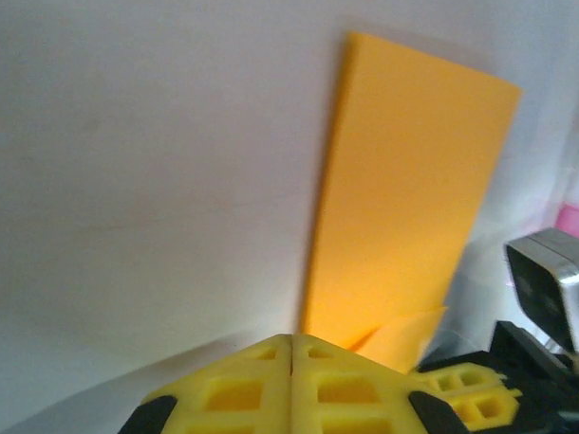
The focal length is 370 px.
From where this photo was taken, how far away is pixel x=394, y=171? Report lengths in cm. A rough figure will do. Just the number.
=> 13
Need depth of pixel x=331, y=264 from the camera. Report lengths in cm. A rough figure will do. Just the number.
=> 12
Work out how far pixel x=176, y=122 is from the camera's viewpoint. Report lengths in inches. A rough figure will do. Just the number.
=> 3
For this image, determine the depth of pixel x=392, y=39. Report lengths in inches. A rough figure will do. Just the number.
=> 4
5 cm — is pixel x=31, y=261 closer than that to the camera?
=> No.
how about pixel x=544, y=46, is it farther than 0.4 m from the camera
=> No.
